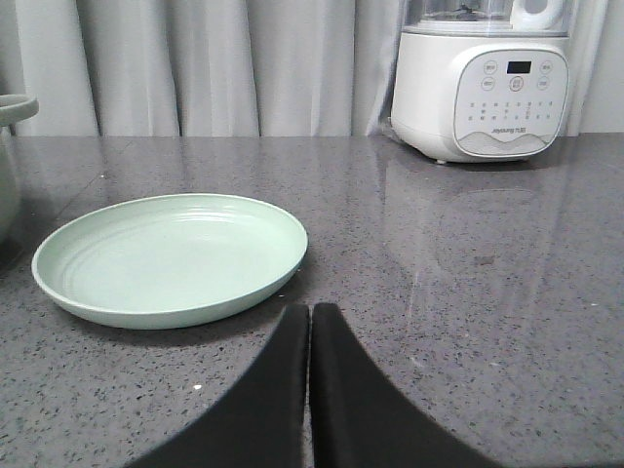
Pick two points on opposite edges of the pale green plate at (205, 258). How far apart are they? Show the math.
Physical size ≈ 18.3 cm
Edges: (33, 273), (305, 250)
Size in the image = sqrt((305 - 33)^2 + (273 - 250)^2) = 273 px
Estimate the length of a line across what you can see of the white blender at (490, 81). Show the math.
Physical size ≈ 22.1 cm
Edges: (396, 81), (567, 81)
Size in the image = 567 - 396 = 171 px
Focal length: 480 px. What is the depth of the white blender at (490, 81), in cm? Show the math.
Distance from the camera = focal length * physical size / size in the image = 480 * 22.1 / 171 = 62.0 cm
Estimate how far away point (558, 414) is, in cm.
25.4
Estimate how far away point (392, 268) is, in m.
0.395
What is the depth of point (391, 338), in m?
0.310
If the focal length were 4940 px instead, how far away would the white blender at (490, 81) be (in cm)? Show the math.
Distance from the camera = focal length * physical size / size in the image = 4940 * 22.1 / 171 = 638.4 cm
